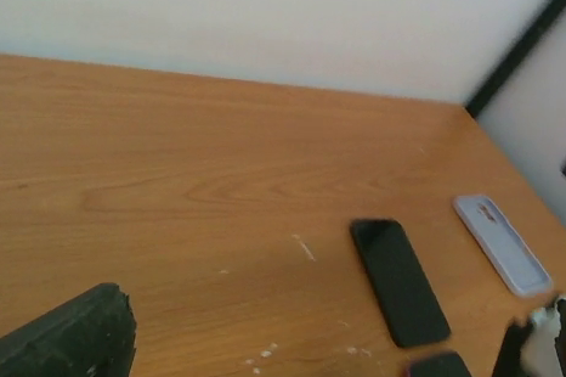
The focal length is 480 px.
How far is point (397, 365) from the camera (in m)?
0.432
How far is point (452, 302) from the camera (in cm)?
52.4
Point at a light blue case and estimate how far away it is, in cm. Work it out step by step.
Position in the image: (514, 259)
Opposite edges: (467, 196), (537, 294)
Apparent size = √((537 - 467)² + (294 - 196)²) = 120 px
Real size ≈ 15.8 cm
Depth = focal length · real size / apparent size = 480 · 15.8 / 120 = 63.2 cm
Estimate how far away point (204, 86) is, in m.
0.604
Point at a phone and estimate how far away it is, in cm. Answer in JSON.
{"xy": [417, 322], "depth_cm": 47.0}
